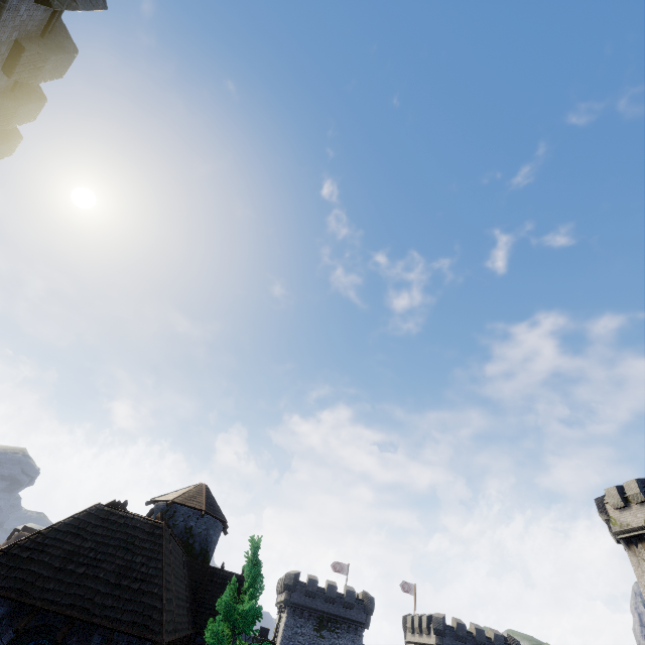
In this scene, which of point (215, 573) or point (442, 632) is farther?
point (442, 632)

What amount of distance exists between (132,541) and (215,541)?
1347 cm

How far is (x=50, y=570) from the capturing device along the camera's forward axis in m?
11.0

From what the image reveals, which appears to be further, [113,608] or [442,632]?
[442,632]

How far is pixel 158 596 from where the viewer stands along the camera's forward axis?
36.8 ft

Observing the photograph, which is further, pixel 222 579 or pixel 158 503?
pixel 158 503

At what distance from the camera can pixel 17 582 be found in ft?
34.3

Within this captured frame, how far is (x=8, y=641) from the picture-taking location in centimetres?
983

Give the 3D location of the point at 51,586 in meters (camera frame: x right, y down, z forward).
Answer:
(-8.90, 8.66, 10.60)

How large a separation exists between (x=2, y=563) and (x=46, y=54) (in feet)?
53.3

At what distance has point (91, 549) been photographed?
12.0m

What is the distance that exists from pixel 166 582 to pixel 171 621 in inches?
58.6

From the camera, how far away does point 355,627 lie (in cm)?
3997

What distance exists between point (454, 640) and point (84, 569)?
164ft

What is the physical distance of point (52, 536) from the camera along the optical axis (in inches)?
473

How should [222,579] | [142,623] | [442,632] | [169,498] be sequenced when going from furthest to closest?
1. [442,632]
2. [169,498]
3. [222,579]
4. [142,623]

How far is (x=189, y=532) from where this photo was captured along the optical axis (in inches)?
883

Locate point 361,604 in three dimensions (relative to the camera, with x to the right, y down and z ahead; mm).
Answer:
(4955, 35975, 41188)

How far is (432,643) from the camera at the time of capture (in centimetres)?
4128

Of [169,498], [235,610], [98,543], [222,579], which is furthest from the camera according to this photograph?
[169,498]

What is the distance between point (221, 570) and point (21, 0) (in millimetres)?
28958

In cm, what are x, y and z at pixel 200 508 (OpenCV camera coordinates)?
(-879, 1334, 2314)

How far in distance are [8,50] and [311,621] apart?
178 feet
